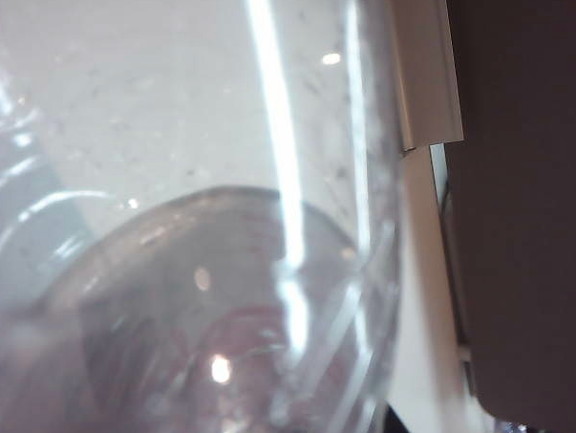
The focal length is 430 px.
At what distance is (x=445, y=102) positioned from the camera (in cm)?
47.5

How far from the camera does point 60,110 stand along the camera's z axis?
0.664 ft

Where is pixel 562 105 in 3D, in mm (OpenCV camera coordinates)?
(271, -109, 424)

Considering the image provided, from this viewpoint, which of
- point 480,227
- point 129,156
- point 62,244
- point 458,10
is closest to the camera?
point 62,244

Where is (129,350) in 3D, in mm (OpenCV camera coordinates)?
(-73, 62, 204)

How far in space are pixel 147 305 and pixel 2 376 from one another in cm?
6.4

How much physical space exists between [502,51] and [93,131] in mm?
407

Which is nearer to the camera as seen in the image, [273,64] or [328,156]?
[273,64]

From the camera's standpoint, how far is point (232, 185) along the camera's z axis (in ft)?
0.903

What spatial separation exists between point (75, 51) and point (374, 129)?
29.4 cm

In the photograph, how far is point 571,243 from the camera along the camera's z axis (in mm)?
465

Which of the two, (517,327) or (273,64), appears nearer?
(273,64)

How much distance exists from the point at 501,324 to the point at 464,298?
5.3 centimetres

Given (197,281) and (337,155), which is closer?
(197,281)

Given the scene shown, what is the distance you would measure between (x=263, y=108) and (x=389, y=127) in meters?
0.203

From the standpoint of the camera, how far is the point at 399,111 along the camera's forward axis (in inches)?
19.22

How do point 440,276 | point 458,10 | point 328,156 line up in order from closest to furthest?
point 328,156 → point 458,10 → point 440,276

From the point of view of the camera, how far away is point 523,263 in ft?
1.675

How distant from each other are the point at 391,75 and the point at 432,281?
0.852 feet

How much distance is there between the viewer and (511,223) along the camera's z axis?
0.502 metres

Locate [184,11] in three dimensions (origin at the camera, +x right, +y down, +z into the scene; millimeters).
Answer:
(-58, -116, 248)

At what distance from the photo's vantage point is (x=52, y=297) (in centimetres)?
18.9

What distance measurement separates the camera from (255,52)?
0.297 meters
